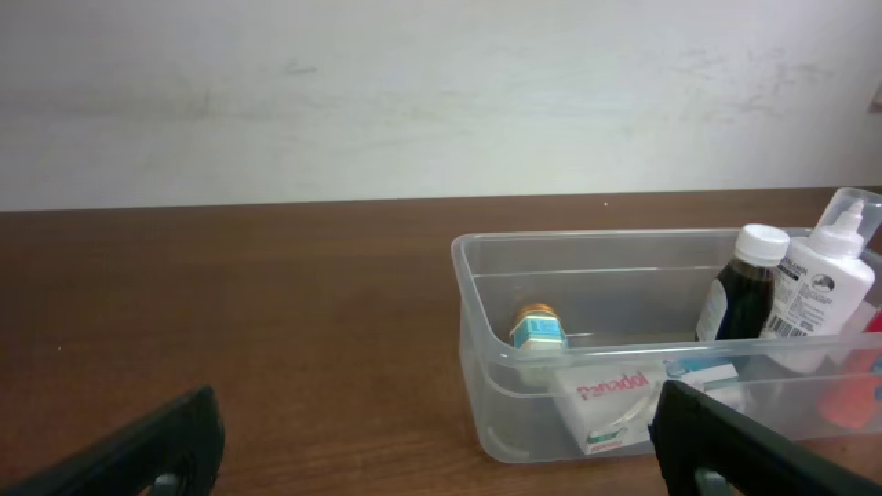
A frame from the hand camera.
From the tips of the fingers, how far forward along the approach axis is the container located at (623, 280)? Answer in m.
=> 0.234 m
Tell me the sideways offset of the container located at (623, 280) relative to the end effector. Answer in m.
=> Right by 0.143 m
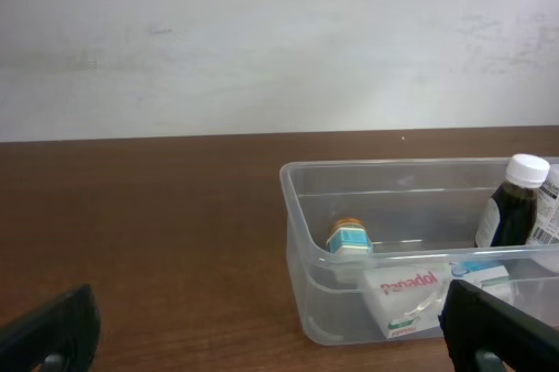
From the tips of the fingers, how far forward along the approach axis is the container located at (416, 199)? Answer in m.
=> 0.235 m
Tell me the sideways offset of the bottle located at (506, 225) relative to the end effector. Answer in m.
=> Right by 0.216 m
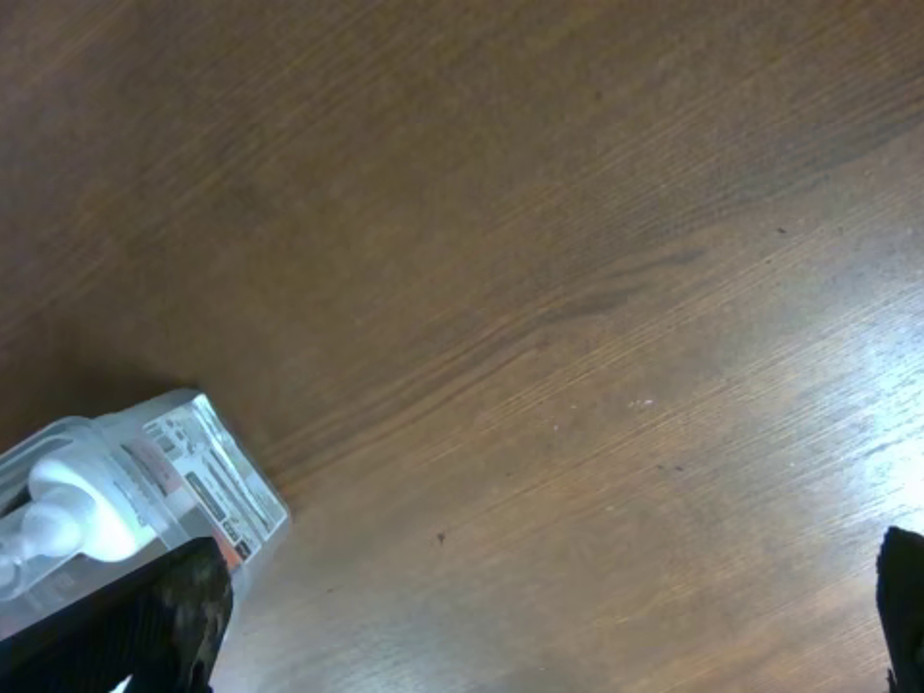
From the tips of the fingers, how far forward along the approach axis is the white bottle located at (79, 518)? Answer in m.
=> 0.152 m
Tell me the sideways offset of the white bottle located at (79, 518) relative to the end effector. Answer in m.
=> Left by 0.208 m
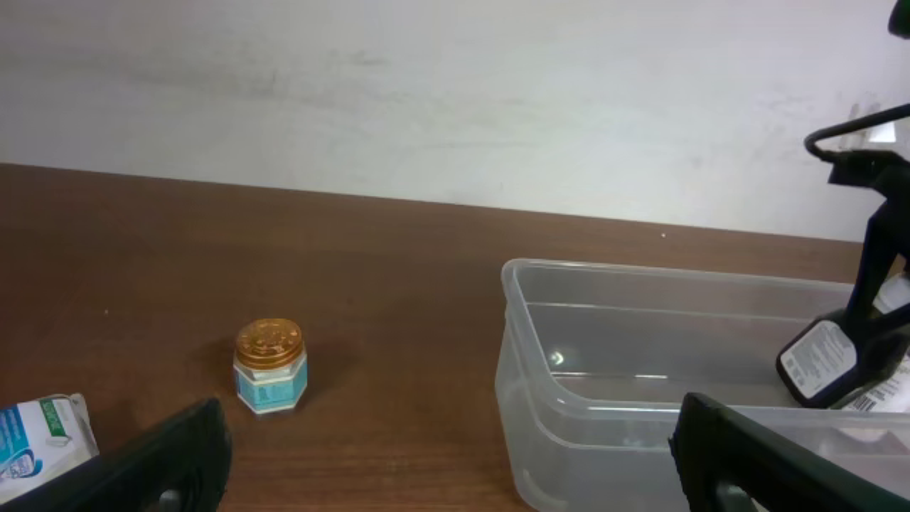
From the tips of the fingers, how far forward along the approach axis is the jar located at (270, 353)? Answer in m.
=> 0.151 m
Tell me the sideways offset of the container located at (627, 336) relative to the end effector. Answer in m.
=> Right by 0.130 m
